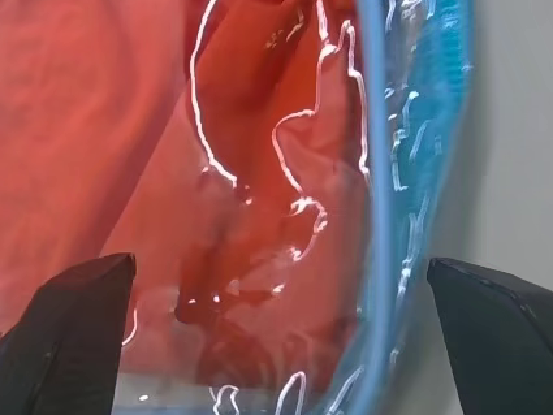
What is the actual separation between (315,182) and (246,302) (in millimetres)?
32

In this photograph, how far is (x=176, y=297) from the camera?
0.409ft

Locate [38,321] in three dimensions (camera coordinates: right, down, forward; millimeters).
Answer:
(-33, 16, 68)

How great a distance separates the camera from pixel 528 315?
0.073 metres

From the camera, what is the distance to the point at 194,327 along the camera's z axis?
12.2 cm

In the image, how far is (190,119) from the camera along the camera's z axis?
0.133m

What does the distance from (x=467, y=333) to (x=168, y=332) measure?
7.0 cm

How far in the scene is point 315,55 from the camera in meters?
0.129

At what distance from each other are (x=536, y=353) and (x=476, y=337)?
1.4cm

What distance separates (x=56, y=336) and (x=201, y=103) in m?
0.081

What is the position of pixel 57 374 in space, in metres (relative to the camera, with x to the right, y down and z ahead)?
(-0.028, 0.022, 0.064)

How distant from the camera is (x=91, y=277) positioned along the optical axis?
0.268 feet

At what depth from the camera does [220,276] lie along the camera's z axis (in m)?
0.125

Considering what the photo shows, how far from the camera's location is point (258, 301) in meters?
0.119

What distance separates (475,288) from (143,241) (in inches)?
3.13

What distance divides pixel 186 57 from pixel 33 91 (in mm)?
53

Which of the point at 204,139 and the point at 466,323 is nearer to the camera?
the point at 466,323

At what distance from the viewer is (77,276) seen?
0.269ft

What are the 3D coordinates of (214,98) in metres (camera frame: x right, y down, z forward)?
(-0.016, -0.028, 0.133)
